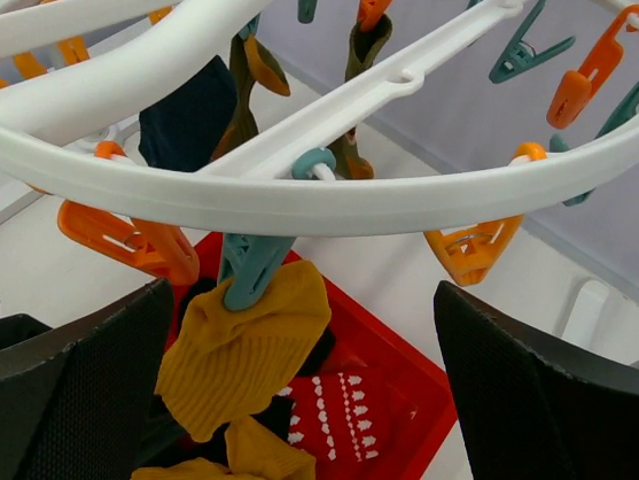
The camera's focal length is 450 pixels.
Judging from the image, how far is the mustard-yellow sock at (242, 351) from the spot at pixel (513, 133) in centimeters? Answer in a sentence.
Taking depth into account, the mustard-yellow sock at (242, 351) and the spot at pixel (513, 133) are 47.2 cm apart.
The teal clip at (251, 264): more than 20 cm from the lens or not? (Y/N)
N
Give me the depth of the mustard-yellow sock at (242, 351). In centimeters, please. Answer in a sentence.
Measured from the camera, the mustard-yellow sock at (242, 351) is 19.3 cm away.
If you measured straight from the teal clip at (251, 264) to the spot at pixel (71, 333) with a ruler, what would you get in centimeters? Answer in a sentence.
The teal clip at (251, 264) and the spot at pixel (71, 333) are 7.4 cm apart.
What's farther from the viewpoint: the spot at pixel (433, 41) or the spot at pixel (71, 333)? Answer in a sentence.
Of the spot at pixel (433, 41) and the spot at pixel (71, 333), the one farther from the camera is the spot at pixel (433, 41).
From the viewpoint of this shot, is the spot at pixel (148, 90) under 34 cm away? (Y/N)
Y
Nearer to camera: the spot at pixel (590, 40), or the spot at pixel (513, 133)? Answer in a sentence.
Between the spot at pixel (590, 40) and the spot at pixel (513, 133), the lens is nearest to the spot at pixel (590, 40).
